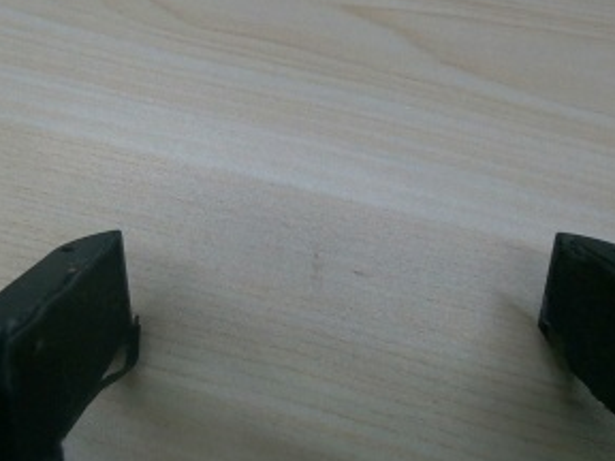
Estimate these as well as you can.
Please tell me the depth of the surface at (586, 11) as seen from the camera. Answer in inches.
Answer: It's 5.9 inches away.
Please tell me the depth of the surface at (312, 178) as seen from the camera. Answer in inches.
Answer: It's 4.8 inches away.
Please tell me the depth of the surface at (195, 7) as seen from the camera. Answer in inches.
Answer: It's 5.8 inches away.
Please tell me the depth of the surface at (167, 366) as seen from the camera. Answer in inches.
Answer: It's 4.0 inches away.
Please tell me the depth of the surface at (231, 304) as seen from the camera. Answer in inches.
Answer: It's 4.2 inches away.
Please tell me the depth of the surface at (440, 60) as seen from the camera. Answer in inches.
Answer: It's 5.5 inches away.
